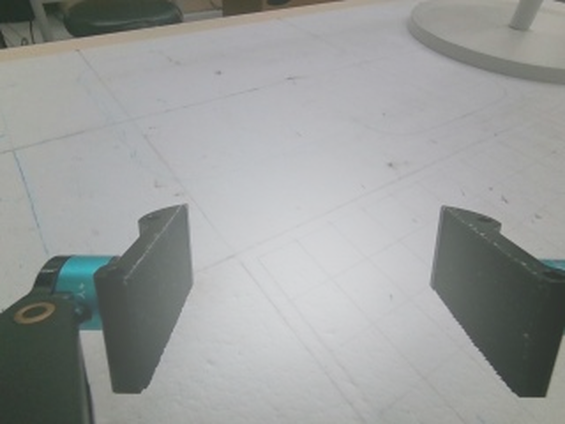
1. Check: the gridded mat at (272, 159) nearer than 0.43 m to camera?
yep
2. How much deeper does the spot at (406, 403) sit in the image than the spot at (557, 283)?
about 0.05 m
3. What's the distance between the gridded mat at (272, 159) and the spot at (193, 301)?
about 0.10 m
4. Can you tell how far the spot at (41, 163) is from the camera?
about 0.20 m
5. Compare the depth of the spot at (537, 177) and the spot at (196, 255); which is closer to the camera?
the spot at (196, 255)
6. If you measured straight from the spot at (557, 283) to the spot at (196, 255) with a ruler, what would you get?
about 0.12 m
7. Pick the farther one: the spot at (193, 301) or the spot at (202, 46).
the spot at (202, 46)
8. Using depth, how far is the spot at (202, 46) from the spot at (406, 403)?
about 0.31 m
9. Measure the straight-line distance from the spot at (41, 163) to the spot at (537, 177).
about 0.27 m
